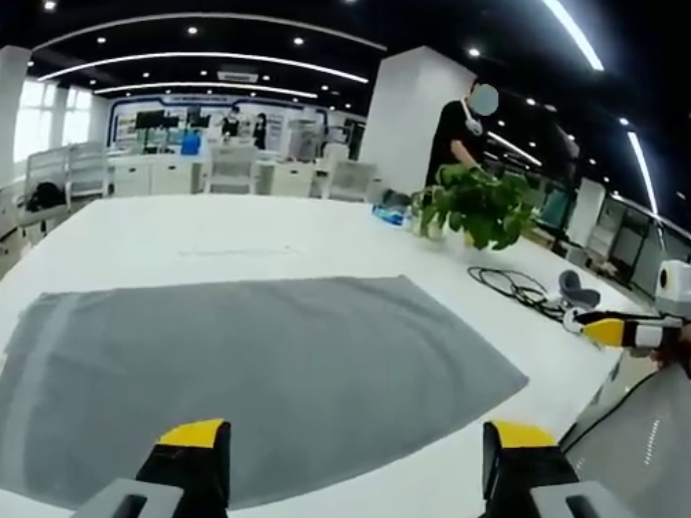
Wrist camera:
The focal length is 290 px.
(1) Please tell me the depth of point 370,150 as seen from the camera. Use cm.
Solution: About 387.1 cm.
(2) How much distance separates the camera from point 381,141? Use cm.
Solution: Maybe 367.3 cm.
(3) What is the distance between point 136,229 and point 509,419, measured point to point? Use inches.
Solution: Best guess: 33.4 in.
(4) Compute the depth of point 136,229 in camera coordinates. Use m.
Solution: The camera is 0.606 m from point 136,229.
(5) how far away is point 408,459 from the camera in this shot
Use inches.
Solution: The depth is 8.4 in.
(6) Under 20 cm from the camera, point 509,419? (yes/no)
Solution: No.
